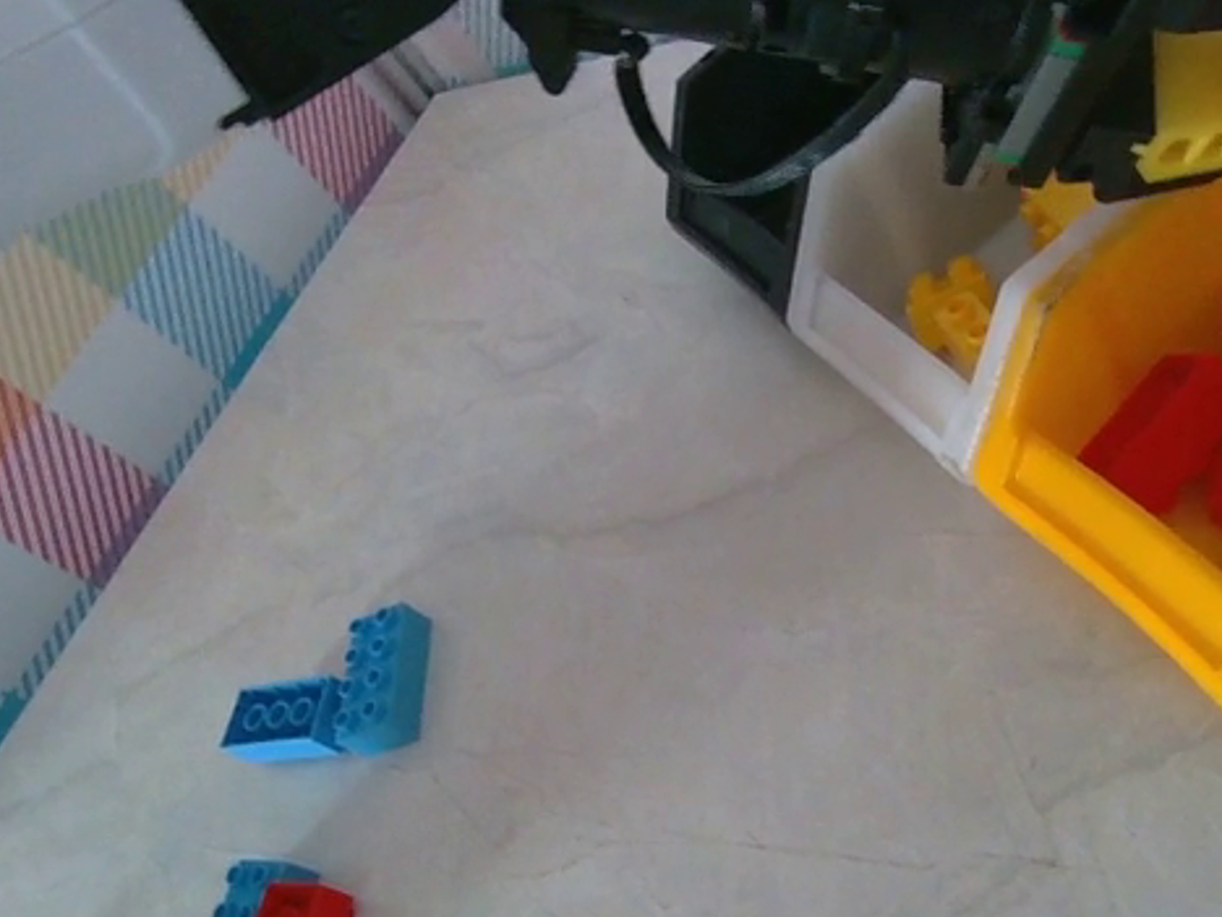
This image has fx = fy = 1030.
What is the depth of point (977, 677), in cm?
33.5
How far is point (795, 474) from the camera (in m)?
0.42
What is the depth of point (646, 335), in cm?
51.0
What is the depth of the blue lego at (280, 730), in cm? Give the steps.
Actual size ≈ 3.7 cm
Opposite edges: (279, 684), (282, 762)
Size in pixels = √((282 - 279)² + (762 - 684)²) = 78 px
Depth = focal length × actual size / size in pixels = 1030 × 3.7 / 78 = 48.9 cm
